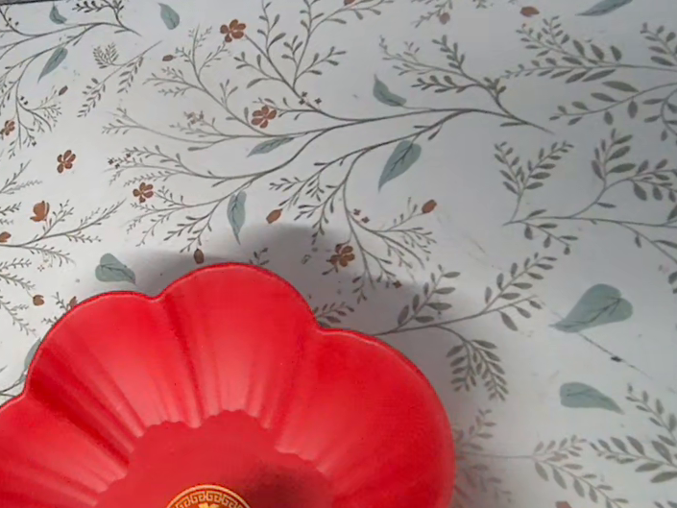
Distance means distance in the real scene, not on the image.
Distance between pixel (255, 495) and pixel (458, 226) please 16.7 centimetres
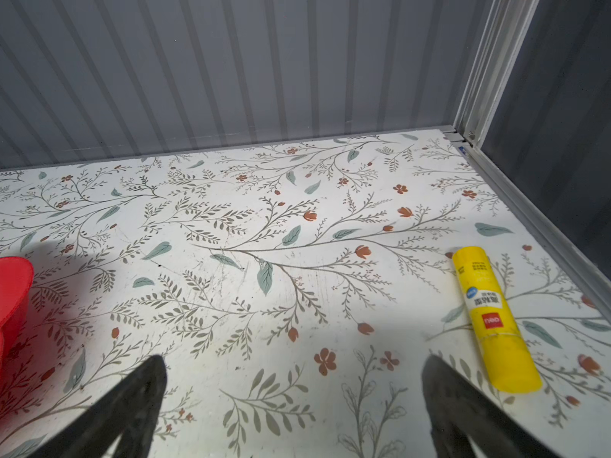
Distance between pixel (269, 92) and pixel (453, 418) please 43.3 centimetres
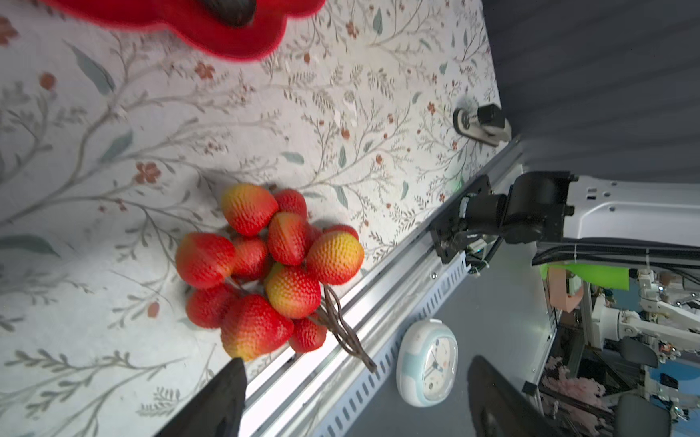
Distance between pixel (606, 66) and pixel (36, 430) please 82.7 centimetres
